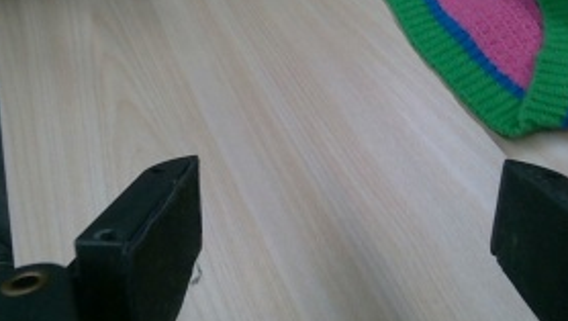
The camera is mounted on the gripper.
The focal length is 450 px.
**Can you estimate how far the hat at pixel (x=534, y=19) is from the surface at (x=90, y=113)?
A: 0.231 meters B: 0.058 meters C: 0.092 meters D: 0.146 meters**
A

**Can you estimate how far the surface at (x=458, y=240) is from the surface at (x=366, y=27)?
A: 0.057 meters B: 0.121 meters**
B

**Can you estimate how far the surface at (x=313, y=201) is from the surface at (x=113, y=174)?
A: 0.327 meters B: 0.057 meters C: 0.102 meters D: 0.182 meters**
C

**Can you estimate how far the surface at (x=456, y=19) is from the surface at (x=258, y=52)?
A: 0.200 meters B: 0.103 meters C: 0.755 meters D: 0.388 meters**
B

**what depth is the hat at pixel (x=534, y=19) at
A: 0.800 meters B: 0.402 meters C: 0.202 meters**
C

**How far is the surface at (x=313, y=201) from where the picture was taken?
A: 0.187 meters B: 0.042 meters C: 0.089 meters**
A

**Which of these two is further from the camera: the surface at (x=458, y=240), the surface at (x=258, y=52)?
A: the surface at (x=458, y=240) B: the surface at (x=258, y=52)**
B

